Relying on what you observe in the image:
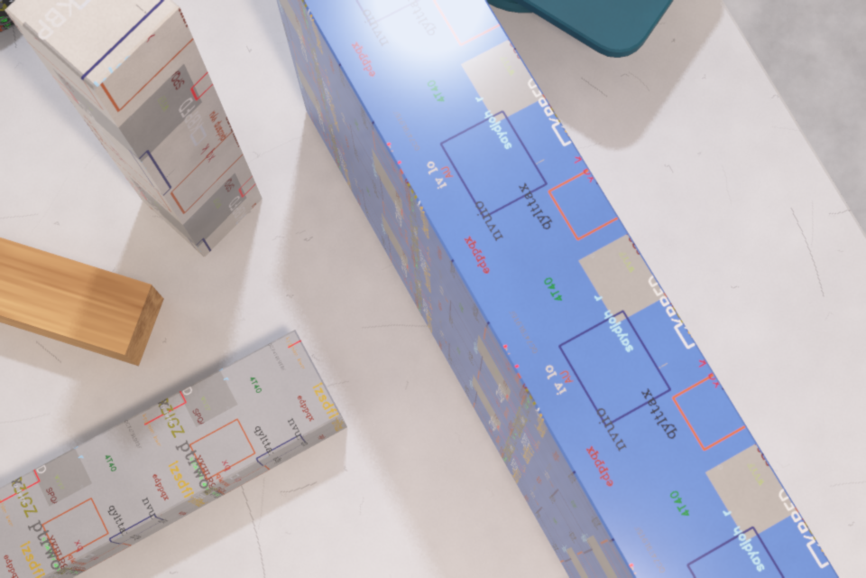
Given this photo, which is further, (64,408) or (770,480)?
(64,408)

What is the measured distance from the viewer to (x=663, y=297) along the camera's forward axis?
44.0 cm

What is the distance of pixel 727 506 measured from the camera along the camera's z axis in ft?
1.390

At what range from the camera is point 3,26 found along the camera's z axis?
65.9 cm

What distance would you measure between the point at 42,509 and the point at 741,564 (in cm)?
30.7

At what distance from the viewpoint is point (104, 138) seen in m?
0.539

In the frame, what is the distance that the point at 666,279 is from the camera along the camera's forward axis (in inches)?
24.98

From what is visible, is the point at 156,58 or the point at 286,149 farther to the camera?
the point at 286,149

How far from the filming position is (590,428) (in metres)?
0.430

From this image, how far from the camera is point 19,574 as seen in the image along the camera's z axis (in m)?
0.566

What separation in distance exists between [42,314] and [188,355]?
69 mm

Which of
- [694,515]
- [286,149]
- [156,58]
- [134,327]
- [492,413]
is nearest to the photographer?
[694,515]

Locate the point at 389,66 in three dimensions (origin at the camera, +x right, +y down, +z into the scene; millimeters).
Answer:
(-15, -77, 460)

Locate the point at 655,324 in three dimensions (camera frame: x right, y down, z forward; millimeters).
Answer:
(73, 12, 438)

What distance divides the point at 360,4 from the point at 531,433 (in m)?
0.163

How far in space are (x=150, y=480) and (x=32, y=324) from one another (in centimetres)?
9.3

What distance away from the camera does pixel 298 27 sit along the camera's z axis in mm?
516
